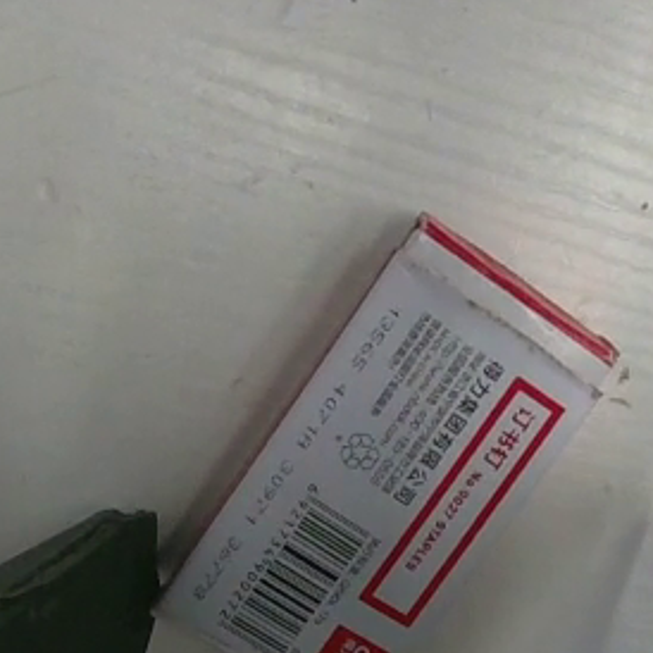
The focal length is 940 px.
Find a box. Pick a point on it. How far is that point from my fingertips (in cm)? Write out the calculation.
Where the fingertips would meet: at (421, 530), depth ≈ 14.9 cm
Box: at (458, 382), depth ≈ 14.1 cm
Forward = object depth - fingertip depth = 14.1 - 14.9 = -0.8 cm
Right of the fingertips ≈ 0.6 cm
Down from the fingertips ≈ -2.3 cm
Distance = √(forward² + right² + down²) = √((-0.8)² + 0.6² + (-2.3)²) = 2.5 cm
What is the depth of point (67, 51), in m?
0.136
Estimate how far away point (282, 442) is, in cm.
14.1
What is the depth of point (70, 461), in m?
0.148
